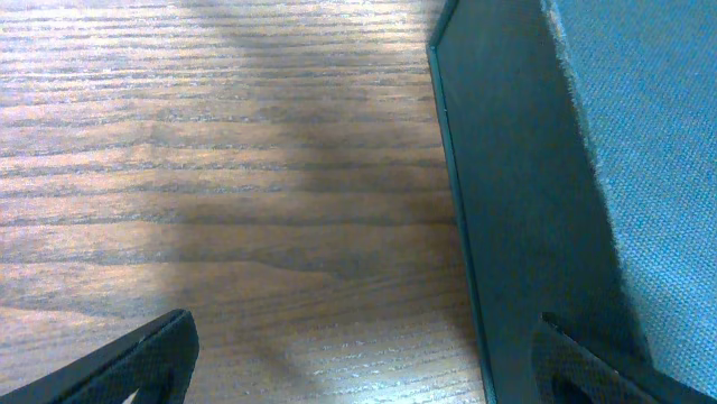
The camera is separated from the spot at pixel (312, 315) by 14.2 cm.
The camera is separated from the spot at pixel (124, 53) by 16.1 cm.
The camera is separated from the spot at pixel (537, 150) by 10.7 cm.
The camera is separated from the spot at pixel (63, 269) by 13.5 cm.
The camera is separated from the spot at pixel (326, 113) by 16.6 cm.
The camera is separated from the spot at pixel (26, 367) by 12.6 cm.
